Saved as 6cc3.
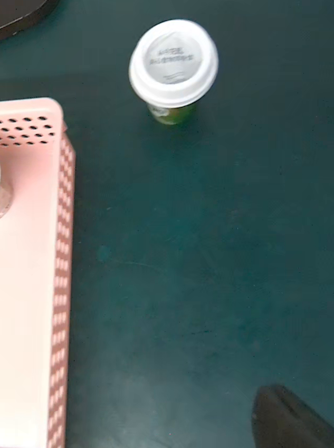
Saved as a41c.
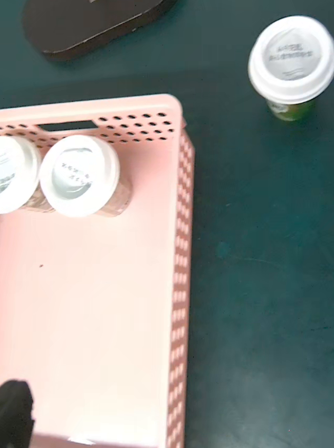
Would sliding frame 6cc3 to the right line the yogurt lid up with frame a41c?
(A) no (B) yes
(B)
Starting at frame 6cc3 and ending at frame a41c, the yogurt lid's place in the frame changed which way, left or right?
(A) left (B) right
(B)
